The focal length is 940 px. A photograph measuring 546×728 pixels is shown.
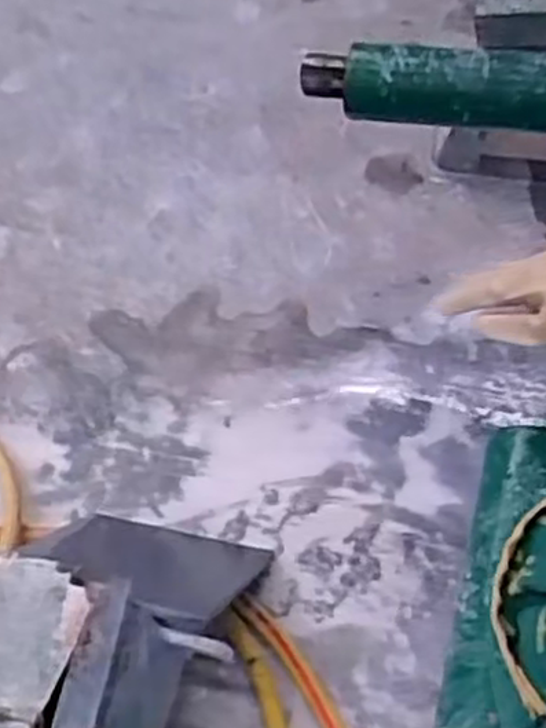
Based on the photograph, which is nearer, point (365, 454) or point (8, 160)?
point (365, 454)

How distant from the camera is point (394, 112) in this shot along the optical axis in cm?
102.7

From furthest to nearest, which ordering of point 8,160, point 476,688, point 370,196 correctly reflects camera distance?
point 8,160 > point 370,196 > point 476,688

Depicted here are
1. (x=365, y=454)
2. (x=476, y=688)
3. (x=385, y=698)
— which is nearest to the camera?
(x=476, y=688)

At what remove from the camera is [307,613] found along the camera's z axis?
4.431ft

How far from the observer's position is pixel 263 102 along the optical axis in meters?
1.948

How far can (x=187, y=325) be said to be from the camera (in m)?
1.637

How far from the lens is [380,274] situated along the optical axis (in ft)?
5.380

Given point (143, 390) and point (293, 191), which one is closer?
point (143, 390)

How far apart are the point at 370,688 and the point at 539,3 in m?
1.039

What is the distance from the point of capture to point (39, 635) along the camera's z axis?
40.26 inches

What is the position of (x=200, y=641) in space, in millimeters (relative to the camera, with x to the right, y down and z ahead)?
(-84, 323, 1120)

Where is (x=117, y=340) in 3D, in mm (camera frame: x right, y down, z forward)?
(-270, -42, 1647)

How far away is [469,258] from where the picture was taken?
5.321ft

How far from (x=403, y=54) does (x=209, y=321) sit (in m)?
0.731

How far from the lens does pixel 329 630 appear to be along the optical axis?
133.3cm

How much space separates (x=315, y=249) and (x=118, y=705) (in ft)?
2.856

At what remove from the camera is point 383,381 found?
1.516m

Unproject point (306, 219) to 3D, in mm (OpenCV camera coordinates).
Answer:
(61, -267, 1717)

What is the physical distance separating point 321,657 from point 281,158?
3.197 ft

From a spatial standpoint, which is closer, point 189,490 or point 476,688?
point 476,688

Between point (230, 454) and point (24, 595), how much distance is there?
50.6cm

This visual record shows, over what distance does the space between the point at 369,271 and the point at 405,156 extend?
0.280 meters
